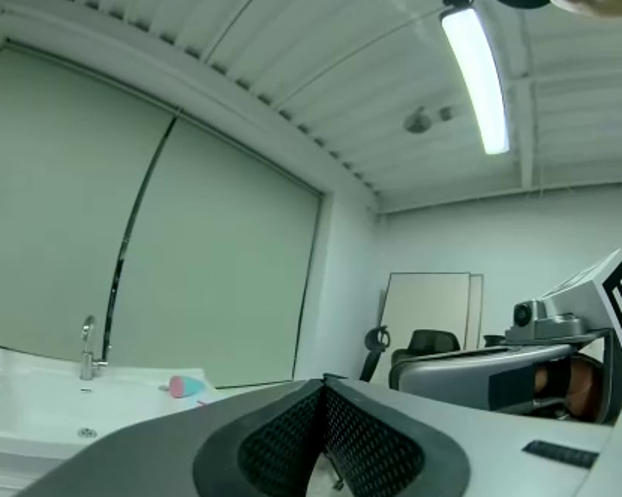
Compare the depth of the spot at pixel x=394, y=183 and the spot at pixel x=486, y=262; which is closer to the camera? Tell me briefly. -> The closer one is the spot at pixel x=486, y=262.
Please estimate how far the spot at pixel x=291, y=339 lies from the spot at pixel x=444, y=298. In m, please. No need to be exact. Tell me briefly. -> It's about 1.7 m.
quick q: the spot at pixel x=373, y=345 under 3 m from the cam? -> Yes
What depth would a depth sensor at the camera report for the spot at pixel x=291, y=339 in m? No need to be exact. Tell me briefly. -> 2.3 m.
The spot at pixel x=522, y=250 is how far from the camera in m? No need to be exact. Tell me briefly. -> Depth: 1.9 m.
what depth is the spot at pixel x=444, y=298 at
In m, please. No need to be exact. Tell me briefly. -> It's about 2.1 m away.
